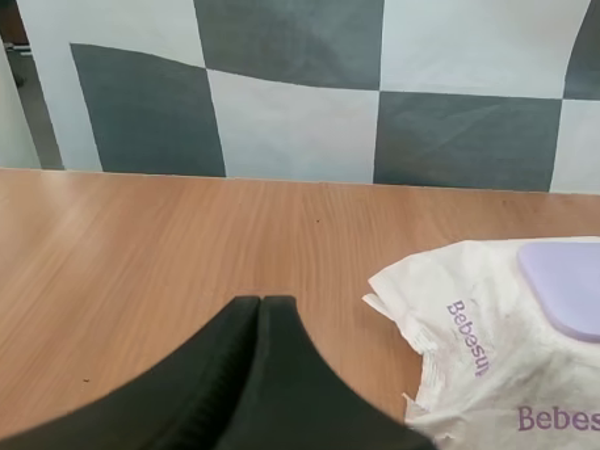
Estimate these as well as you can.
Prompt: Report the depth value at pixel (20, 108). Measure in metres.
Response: 0.538 metres.

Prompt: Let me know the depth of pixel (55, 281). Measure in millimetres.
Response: 337 millimetres.

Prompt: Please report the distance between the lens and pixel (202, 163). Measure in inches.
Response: 18.9 inches.

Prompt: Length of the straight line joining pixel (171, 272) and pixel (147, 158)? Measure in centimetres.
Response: 17.9 centimetres.

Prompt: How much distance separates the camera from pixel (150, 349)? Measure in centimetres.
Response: 28.6 centimetres.

